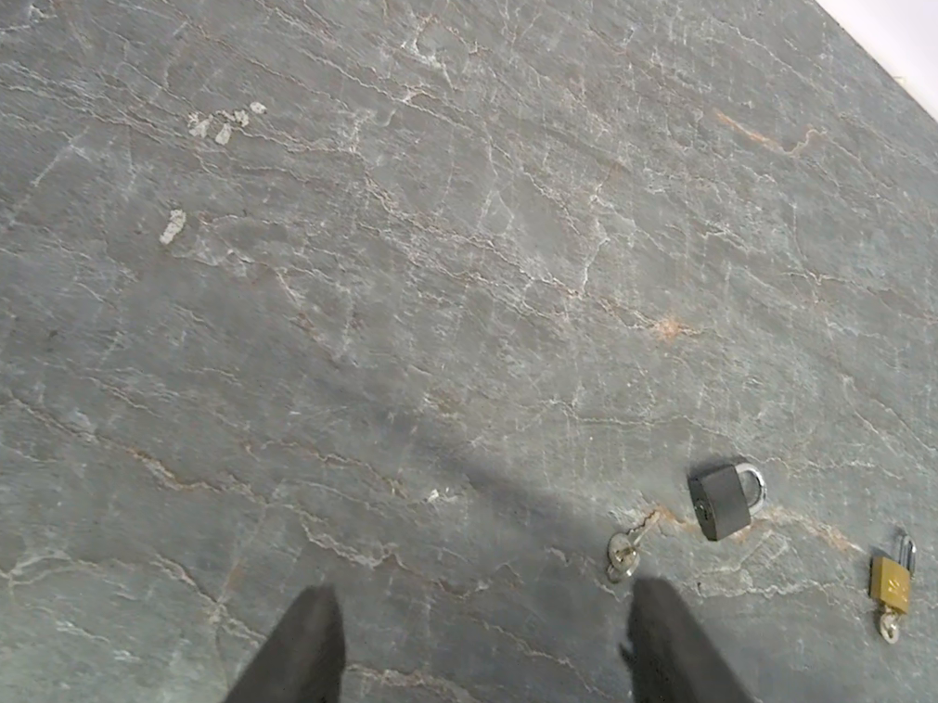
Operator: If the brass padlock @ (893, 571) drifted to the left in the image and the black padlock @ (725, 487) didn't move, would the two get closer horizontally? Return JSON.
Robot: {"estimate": "yes"}
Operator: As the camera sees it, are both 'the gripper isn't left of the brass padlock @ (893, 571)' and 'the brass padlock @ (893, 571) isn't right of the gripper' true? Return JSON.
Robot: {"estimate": "no"}
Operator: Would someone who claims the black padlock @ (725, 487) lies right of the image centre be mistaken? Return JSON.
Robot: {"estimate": "no"}
